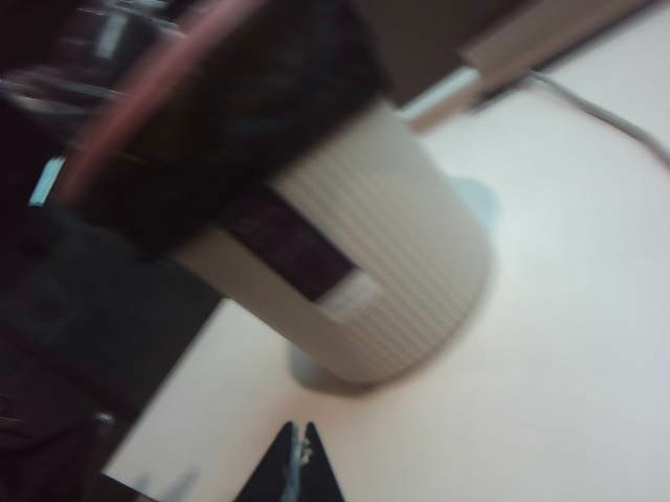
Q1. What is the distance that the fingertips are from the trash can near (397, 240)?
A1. 24.0 cm

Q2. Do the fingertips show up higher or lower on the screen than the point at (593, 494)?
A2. higher

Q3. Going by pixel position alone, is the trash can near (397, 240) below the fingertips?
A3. no

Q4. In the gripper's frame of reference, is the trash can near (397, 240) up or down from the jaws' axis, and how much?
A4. down by 8.3 cm

